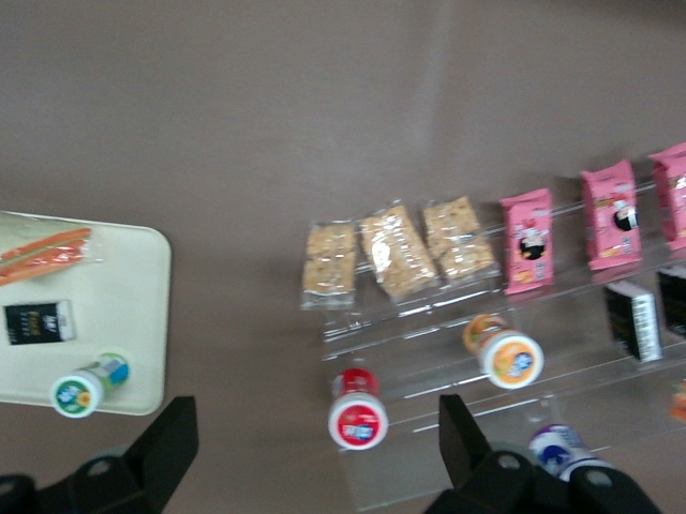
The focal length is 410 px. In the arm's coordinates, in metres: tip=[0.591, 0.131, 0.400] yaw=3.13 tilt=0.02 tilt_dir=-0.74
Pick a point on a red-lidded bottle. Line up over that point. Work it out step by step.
Red-lidded bottle: pixel (357, 413)
Spot straight below the gripper: (345, 267)
Offset right in the picture: about 0.012 m
Offset up in the picture: about -0.129 m
Picture right, in the arm's axes = (cos(yaw), sin(yaw)) = (cos(3.13), sin(3.13)) = (-1.000, 0.012)
Picture up, in the arm's axes = (-sin(yaw), cos(yaw)) = (-0.012, -1.000)
Move = offset right * picture right + offset up * picture up = 0.012 * (-1.000, 0.012) + (-0.129) * (-0.012, -1.000) = (-0.010, 0.129) m
New position = tip + move = (0.591, 0.131) + (-0.010, 0.129) = (0.581, 0.260) m
Distance to move = sqrt((-0.010)^2 + 0.129^2) = 0.129 m
Lined up to begin with (within 0.02 m)? 0.129 >= 0.02, so no
